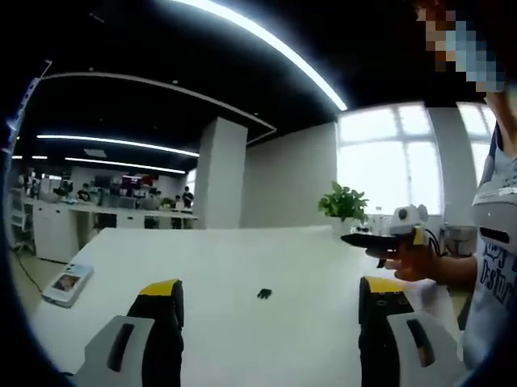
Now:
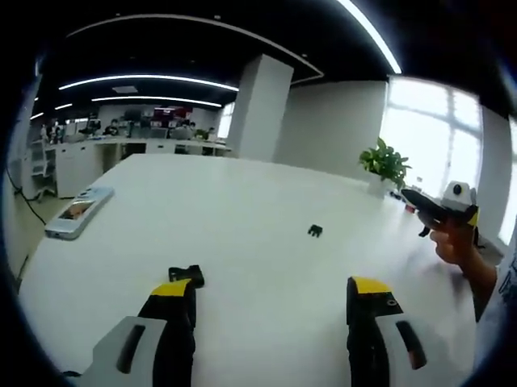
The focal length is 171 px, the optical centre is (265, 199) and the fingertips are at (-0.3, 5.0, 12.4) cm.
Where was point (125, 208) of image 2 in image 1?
[107, 282]
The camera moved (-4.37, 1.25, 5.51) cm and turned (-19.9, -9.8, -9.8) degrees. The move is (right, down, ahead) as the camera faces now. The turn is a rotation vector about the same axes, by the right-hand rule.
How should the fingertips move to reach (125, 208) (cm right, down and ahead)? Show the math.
Same point in image 1: (107, 282)
Lens distortion: too large to triangulate
Depth ≈ 17.6 cm
Right of the camera ≈ -19.3 cm
Down from the camera ≈ 1.2 cm
Offset = (right, down, depth) - fingertips = (-19.3, 1.2, 17.6) - (-0.3, 5.0, 12.4) = (-19.0, -3.8, 5.2) cm
Between the fingers? no
